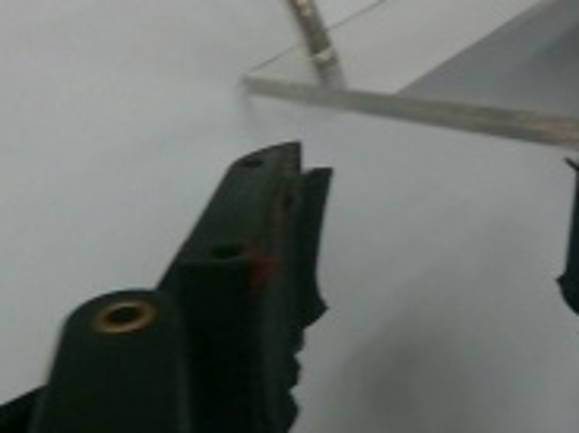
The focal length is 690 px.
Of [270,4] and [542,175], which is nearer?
[542,175]

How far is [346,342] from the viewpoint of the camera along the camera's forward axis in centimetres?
12.9

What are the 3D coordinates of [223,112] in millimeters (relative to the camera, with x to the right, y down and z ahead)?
(-15, -25, 166)

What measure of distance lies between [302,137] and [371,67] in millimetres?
29

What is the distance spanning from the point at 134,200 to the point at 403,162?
5.9 centimetres

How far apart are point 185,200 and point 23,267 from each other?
3.4 cm

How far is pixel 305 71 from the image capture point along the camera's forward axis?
0.563 ft

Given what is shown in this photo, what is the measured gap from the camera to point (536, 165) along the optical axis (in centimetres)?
14.9

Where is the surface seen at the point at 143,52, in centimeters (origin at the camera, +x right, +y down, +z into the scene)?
(-3.7, -4.2, 18.0)

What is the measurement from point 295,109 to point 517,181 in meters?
0.06

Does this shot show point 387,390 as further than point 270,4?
No

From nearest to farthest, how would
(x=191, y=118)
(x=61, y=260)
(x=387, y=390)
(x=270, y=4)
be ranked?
(x=387, y=390), (x=61, y=260), (x=191, y=118), (x=270, y=4)

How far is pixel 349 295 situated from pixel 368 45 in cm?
7.4

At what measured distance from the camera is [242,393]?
7.9cm

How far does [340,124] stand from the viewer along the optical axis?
16.2 cm

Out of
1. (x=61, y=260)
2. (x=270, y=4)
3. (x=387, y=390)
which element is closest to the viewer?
(x=387, y=390)

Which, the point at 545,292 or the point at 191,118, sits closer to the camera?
the point at 545,292

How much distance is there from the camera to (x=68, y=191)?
155 mm

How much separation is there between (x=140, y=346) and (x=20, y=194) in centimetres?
10.0

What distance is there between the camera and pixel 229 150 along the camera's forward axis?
159mm

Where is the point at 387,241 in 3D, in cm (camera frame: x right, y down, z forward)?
(2.1, 0.5, 14.1)

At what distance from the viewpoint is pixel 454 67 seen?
0.560ft

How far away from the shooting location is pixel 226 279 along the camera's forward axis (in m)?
0.07
